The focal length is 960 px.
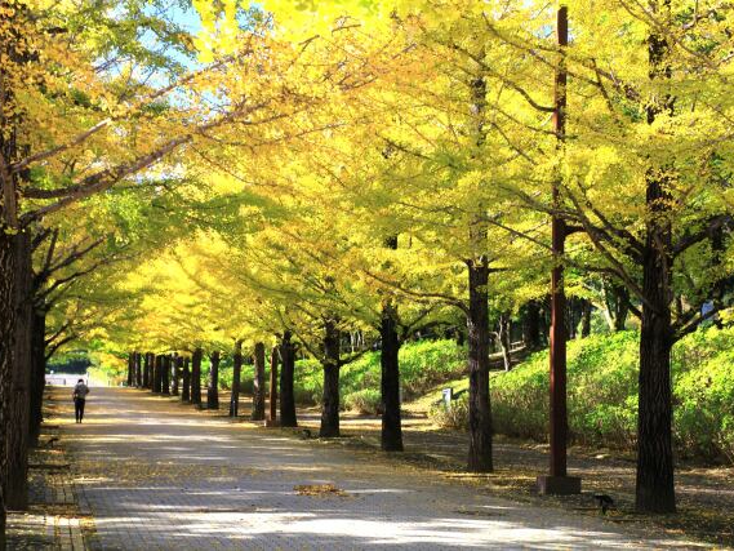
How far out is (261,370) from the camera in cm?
3511

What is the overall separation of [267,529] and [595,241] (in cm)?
568

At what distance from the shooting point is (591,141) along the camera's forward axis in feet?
35.8

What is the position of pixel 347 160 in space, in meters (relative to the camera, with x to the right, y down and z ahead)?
(-0.20, -1.17, 9.73)

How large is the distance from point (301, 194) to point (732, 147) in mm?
4246

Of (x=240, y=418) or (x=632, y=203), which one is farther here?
(x=240, y=418)

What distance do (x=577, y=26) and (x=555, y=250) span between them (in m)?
3.18

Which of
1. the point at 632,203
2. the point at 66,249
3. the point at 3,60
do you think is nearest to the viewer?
the point at 3,60

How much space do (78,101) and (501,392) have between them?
19.5 metres

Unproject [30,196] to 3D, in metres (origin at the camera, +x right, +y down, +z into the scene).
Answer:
(-2.89, -0.67, 8.18)

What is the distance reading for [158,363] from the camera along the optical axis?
7187 cm

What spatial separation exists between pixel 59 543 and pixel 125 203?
11.3ft

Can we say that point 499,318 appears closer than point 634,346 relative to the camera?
No

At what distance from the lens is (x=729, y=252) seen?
40.3ft

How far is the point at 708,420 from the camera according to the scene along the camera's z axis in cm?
1912

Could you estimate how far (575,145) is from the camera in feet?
37.4

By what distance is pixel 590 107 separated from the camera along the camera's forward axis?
40.9ft

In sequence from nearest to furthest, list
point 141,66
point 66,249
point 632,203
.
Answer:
point 141,66, point 632,203, point 66,249

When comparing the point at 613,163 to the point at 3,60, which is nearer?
the point at 3,60

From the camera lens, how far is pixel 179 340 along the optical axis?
4533 centimetres

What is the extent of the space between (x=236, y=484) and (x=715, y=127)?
951 centimetres

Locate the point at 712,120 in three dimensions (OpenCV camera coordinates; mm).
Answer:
(3410, -1527, 9505)

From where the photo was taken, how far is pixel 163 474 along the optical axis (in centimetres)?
1694
